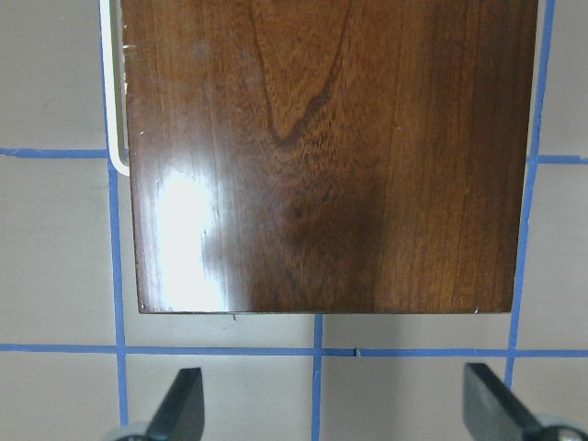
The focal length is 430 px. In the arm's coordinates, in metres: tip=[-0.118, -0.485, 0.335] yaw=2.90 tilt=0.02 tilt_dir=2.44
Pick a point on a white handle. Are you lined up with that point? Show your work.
White handle: at (108, 23)
Spot straight below the gripper: (312, 282)
Error right in the image ≈ -0.146 m
Error up in the image ≈ 0.187 m
Image right, in the arm's axes = (cos(yaw), sin(yaw)) = (cos(2.90), sin(2.90)) = (-0.971, 0.239)
Image up, in the arm's axes = (-sin(yaw), cos(yaw)) = (-0.239, -0.971)
Move = error right · image right + error up · image up = -0.146 · (-0.971, 0.239) + 0.187 · (-0.239, -0.971) = (0.097, -0.216) m
New position = tip + move = (-0.118, -0.485) + (0.097, -0.216) = (-0.021, -0.701) m
Length of the move = √(0.097² + (-0.216)²) = 0.237 m
Lined up (within 0.02 m)? 0.237 ≥ 0.02, so no
